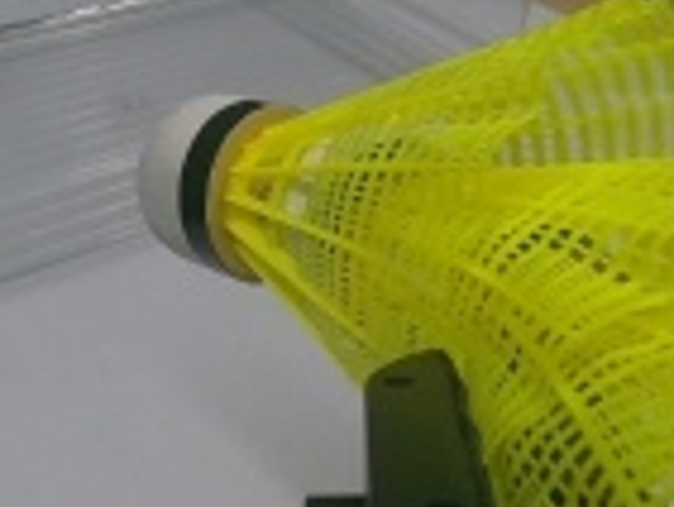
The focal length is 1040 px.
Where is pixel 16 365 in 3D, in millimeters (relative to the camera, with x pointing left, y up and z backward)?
(87, -31, -287)

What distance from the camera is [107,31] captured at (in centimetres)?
28.8

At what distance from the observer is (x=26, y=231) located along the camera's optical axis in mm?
312

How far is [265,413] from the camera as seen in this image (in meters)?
0.274

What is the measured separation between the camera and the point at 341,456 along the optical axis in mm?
262

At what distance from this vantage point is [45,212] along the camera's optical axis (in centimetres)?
31.1

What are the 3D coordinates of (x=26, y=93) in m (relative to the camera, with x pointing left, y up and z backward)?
(0.082, 0.041, -0.285)

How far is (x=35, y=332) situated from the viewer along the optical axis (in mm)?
300

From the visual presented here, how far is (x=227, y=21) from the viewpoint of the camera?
1.020 feet

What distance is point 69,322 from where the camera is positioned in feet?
0.993

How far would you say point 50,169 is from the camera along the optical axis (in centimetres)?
30.3
